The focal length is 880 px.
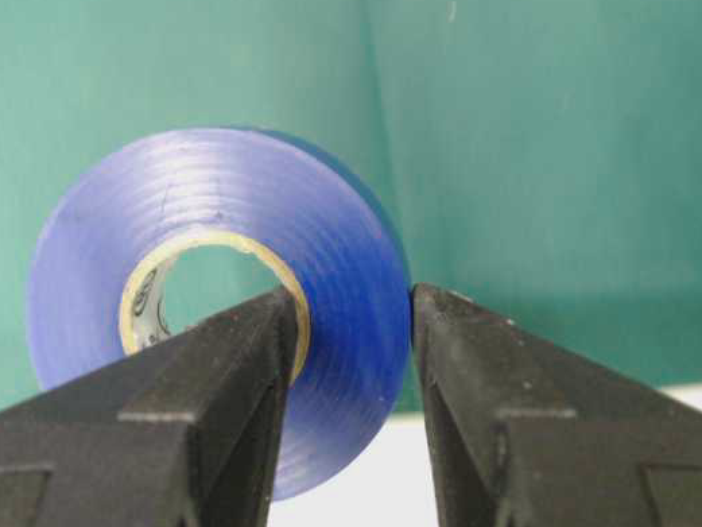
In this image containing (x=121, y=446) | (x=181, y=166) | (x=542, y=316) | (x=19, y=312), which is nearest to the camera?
(x=121, y=446)

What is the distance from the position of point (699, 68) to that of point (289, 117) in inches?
6.12

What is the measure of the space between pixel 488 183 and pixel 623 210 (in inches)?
1.87

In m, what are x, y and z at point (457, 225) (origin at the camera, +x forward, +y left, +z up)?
(0.273, -0.033, 0.012)

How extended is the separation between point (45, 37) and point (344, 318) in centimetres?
15.8

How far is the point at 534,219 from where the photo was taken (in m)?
0.28

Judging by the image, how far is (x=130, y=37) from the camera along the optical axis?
269 millimetres

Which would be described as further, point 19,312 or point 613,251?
point 613,251

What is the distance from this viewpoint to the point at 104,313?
15.8 cm

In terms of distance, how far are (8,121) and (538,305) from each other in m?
0.17

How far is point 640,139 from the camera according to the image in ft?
0.99

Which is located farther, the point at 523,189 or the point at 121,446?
the point at 523,189

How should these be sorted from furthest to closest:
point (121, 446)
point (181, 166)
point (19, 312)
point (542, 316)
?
point (542, 316), point (19, 312), point (181, 166), point (121, 446)

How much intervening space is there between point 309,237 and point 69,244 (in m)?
0.04

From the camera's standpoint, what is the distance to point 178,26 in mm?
274

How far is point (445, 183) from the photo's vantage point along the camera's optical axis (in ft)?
0.91

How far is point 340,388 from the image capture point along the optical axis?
0.524 feet

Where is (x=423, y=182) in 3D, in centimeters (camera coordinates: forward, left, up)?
(27.5, -2.3, 2.5)

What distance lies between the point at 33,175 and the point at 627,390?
0.20 m

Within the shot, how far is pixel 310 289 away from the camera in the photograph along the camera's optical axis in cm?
15.8

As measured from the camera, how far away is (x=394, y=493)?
0.25 m

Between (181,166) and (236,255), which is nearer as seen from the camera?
(181,166)

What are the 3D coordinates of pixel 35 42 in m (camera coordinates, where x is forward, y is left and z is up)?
(0.262, 0.094, 0.066)
